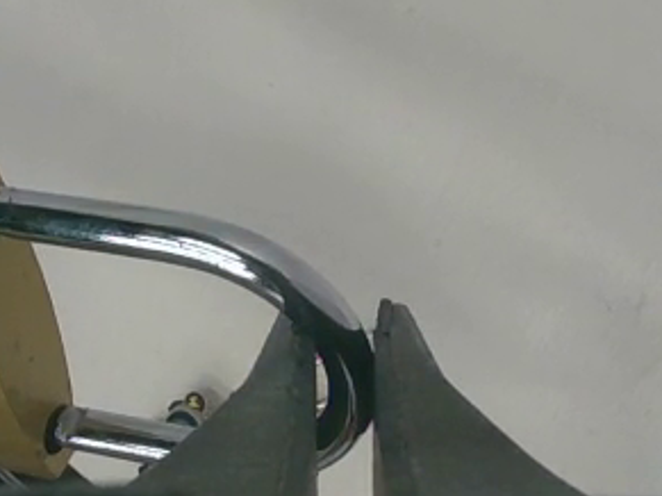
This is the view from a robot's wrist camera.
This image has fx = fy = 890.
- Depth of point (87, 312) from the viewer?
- 50.4 centimetres.
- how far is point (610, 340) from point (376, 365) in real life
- Best guess: 31.2 centimetres.
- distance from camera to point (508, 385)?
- Roughly 41.5 centimetres.
